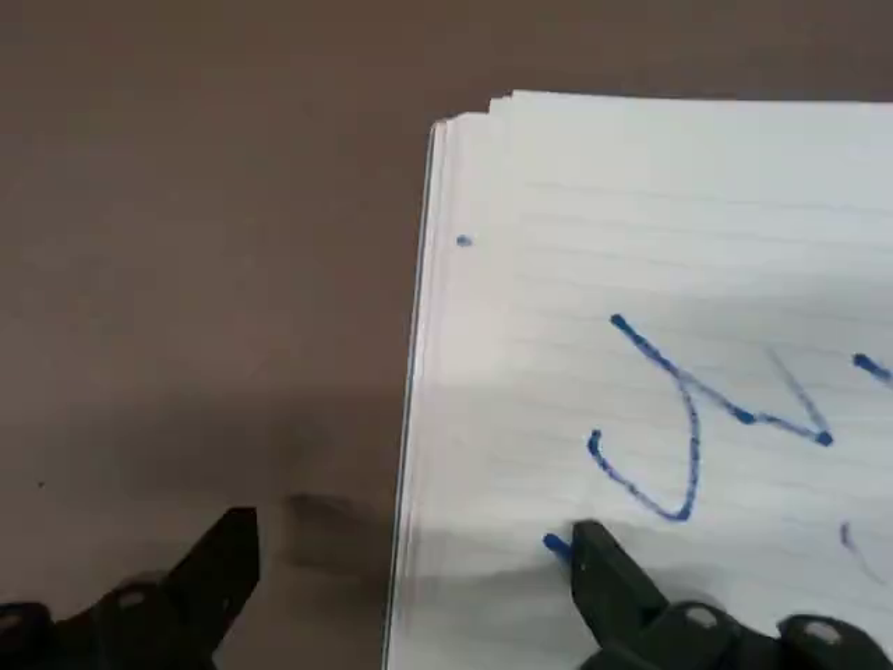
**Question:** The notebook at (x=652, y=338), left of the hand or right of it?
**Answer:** right

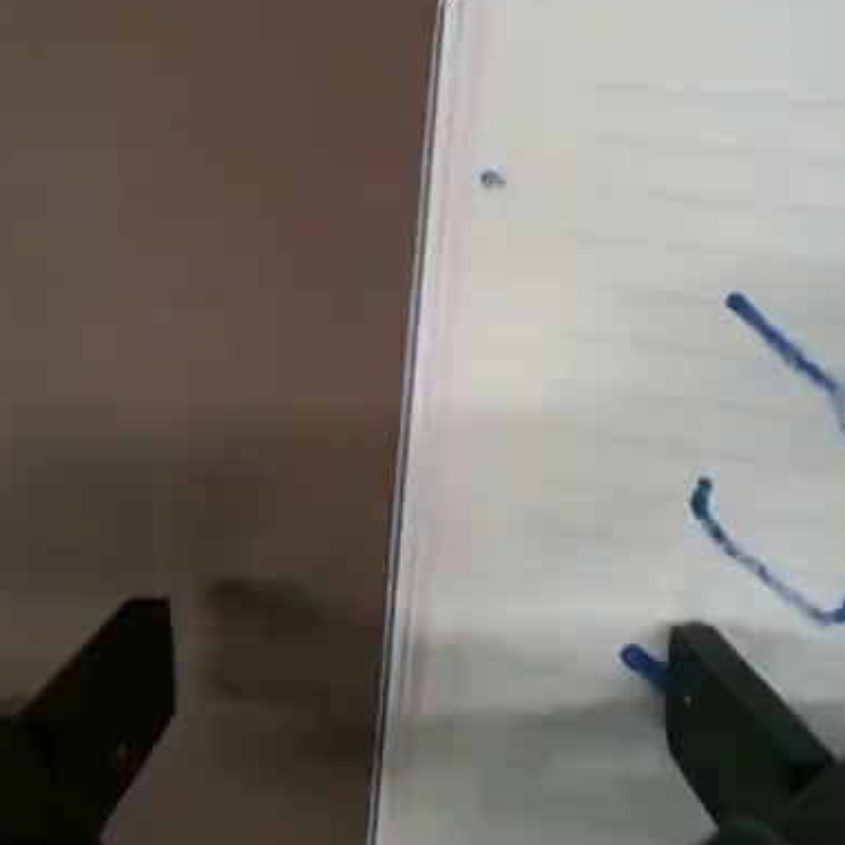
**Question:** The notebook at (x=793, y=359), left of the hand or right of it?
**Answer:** right

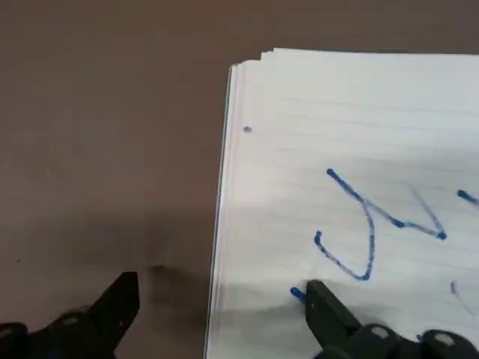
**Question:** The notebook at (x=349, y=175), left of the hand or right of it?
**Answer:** right

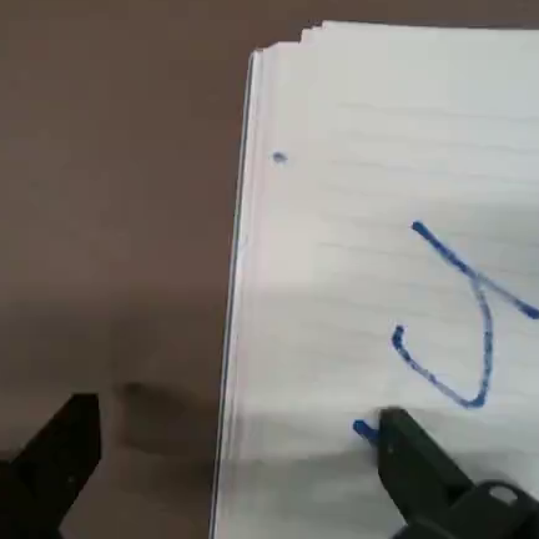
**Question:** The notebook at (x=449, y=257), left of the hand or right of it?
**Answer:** right

